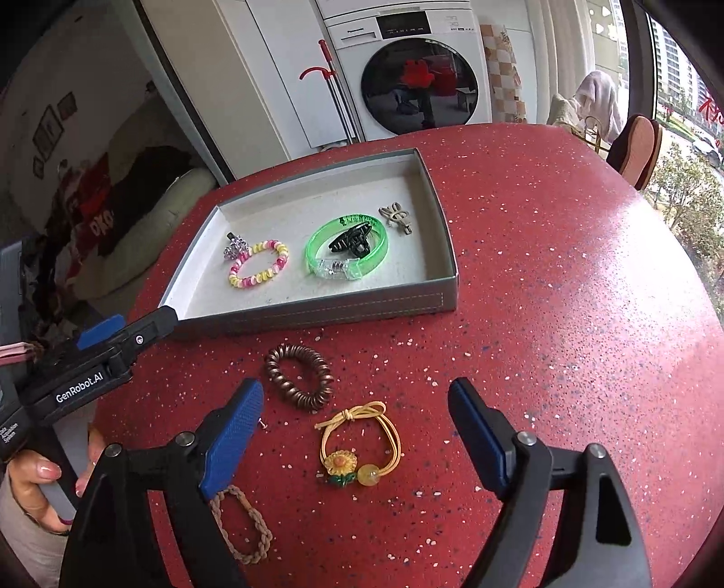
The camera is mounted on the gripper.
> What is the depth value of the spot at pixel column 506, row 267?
20 cm
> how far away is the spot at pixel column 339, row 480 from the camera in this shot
14 cm
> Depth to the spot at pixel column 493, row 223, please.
23 cm
